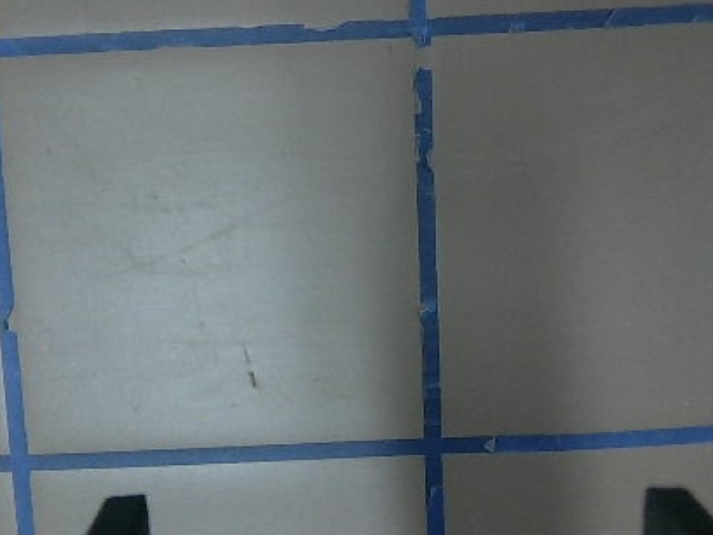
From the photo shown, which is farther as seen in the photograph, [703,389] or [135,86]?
[703,389]

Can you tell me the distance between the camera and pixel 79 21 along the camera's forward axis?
0.428 metres

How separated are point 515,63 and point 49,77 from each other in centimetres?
25.5

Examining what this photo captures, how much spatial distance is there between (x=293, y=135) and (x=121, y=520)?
32.8cm

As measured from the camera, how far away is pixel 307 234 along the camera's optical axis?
45.4cm

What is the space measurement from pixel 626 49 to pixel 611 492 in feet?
0.835

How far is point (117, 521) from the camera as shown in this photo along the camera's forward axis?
0.443 feet

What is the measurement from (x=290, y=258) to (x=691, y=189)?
0.745ft

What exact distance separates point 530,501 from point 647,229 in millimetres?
172

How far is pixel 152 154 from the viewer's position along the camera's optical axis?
44.3 centimetres

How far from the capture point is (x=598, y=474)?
0.485 meters

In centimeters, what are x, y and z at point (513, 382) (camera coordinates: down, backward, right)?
(6.6, -47.4, 9.0)

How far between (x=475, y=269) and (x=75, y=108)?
0.787ft

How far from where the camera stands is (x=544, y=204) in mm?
455

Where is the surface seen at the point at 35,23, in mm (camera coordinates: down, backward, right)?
(-133, -427, -175)

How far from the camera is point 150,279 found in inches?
17.94

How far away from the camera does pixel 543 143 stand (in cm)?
44.9

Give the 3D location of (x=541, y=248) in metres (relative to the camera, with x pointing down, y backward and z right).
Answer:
(-0.011, -0.460, 0.104)

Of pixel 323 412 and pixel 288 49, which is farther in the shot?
pixel 323 412

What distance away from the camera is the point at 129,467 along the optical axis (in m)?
0.476

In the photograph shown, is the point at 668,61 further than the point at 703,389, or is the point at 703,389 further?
the point at 703,389
